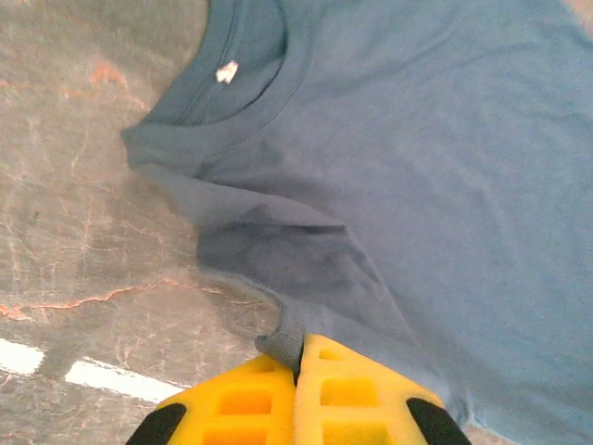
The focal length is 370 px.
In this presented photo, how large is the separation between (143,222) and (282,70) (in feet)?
0.450

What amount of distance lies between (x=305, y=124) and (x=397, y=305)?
0.170 meters

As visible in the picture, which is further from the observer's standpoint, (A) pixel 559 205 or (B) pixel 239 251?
(A) pixel 559 205

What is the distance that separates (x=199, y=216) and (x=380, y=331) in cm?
17.6

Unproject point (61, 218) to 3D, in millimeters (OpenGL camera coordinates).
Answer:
(-136, 3, -213)

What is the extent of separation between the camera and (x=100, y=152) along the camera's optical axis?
0.716ft

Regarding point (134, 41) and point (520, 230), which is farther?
point (520, 230)

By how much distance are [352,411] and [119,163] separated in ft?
0.690

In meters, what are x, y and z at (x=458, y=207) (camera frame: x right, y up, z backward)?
(0.150, 0.015, -0.328)

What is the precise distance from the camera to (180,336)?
0.802 feet

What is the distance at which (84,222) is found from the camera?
0.714 ft

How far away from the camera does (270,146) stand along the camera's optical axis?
0.832 feet

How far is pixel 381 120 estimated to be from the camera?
0.290 meters

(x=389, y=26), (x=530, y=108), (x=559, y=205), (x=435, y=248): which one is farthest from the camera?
(x=559, y=205)

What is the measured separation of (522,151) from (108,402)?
1.354 ft

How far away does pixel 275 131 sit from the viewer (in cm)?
25.4

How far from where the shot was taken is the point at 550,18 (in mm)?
359

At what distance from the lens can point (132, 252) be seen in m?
0.229

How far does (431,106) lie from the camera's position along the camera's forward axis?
30.9 cm

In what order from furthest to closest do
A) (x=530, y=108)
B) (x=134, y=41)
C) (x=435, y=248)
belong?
(x=530, y=108) > (x=435, y=248) > (x=134, y=41)

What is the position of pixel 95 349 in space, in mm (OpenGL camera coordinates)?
(-122, -78, -225)

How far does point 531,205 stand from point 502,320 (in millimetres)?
121

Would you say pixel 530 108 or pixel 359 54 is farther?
pixel 530 108
